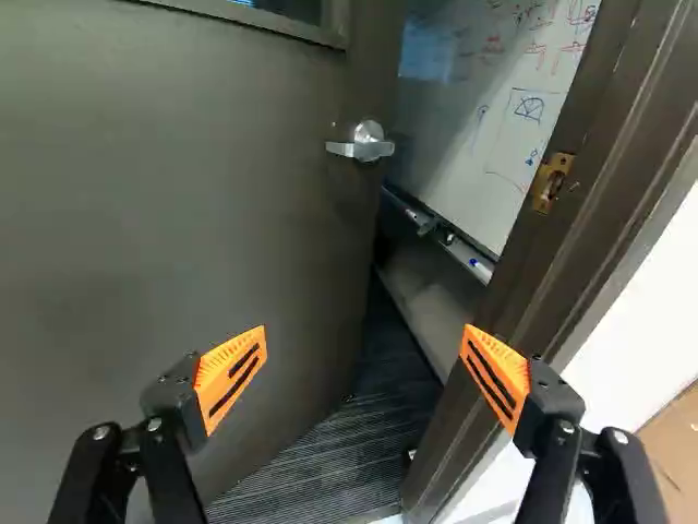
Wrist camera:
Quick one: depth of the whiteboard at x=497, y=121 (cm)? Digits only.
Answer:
76.9
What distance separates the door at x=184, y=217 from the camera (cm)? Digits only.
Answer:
40.4
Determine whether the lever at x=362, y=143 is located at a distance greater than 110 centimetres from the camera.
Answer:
no
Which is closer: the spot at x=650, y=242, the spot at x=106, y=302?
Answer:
spot at x=650, y=242
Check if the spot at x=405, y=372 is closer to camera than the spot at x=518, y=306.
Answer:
no
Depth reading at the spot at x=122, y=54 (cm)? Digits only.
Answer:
28.3
